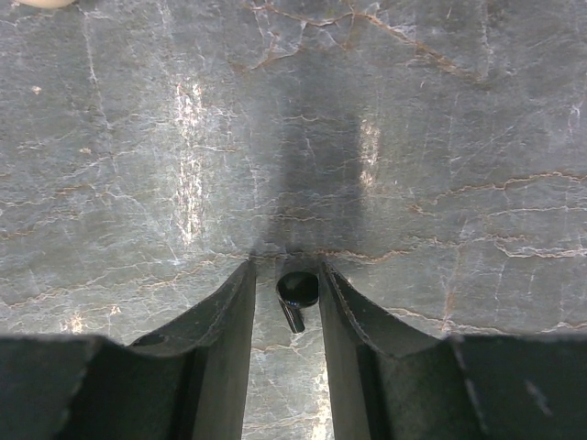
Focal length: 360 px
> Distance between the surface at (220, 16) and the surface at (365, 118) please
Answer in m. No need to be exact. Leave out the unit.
0.06
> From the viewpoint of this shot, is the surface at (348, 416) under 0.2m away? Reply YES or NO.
YES
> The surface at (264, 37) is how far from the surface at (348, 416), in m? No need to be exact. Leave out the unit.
0.12
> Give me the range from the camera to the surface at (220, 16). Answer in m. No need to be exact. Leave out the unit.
0.12
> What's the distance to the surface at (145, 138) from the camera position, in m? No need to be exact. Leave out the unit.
0.14
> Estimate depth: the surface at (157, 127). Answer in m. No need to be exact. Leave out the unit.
0.13
